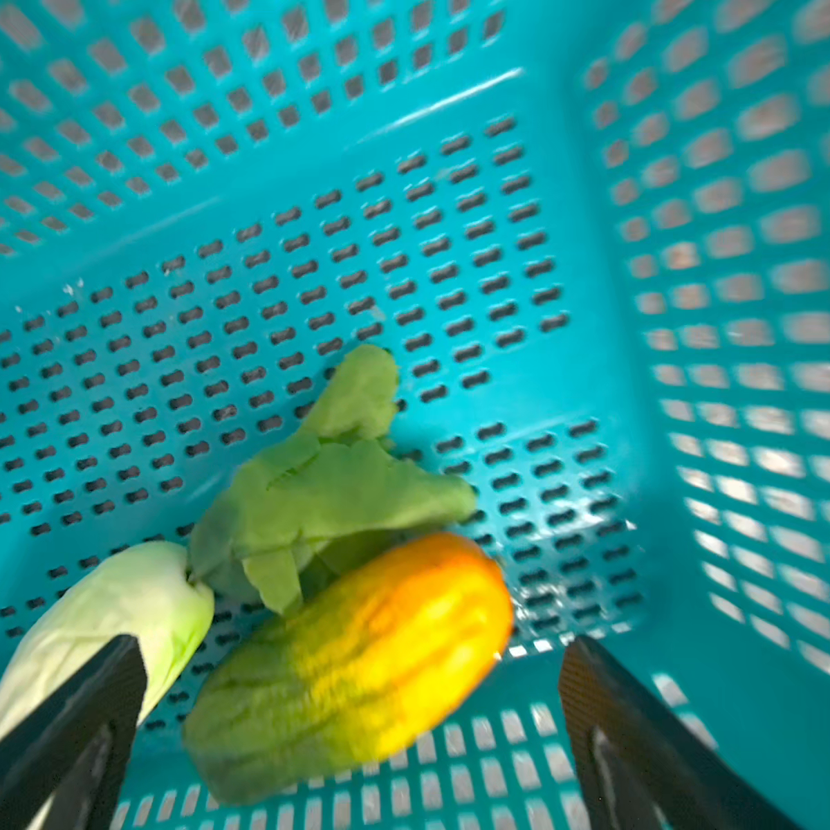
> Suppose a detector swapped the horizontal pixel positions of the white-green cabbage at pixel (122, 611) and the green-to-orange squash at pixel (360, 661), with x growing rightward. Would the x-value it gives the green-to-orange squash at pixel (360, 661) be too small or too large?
too small
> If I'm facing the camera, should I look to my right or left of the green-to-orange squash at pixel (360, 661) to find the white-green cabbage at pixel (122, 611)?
right
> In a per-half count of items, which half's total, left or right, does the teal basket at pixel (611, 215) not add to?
left
